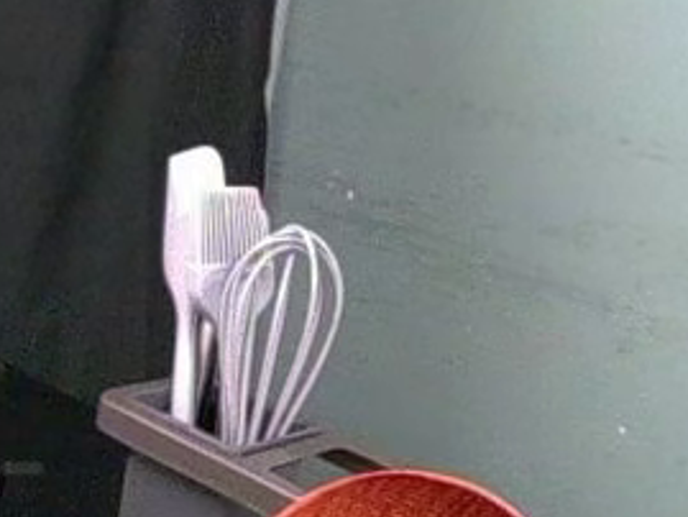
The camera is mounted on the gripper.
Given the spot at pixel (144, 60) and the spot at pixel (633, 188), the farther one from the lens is the spot at pixel (144, 60).
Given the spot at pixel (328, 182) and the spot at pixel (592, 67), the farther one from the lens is the spot at pixel (328, 182).
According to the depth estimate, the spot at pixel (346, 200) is 1007 mm from the camera.
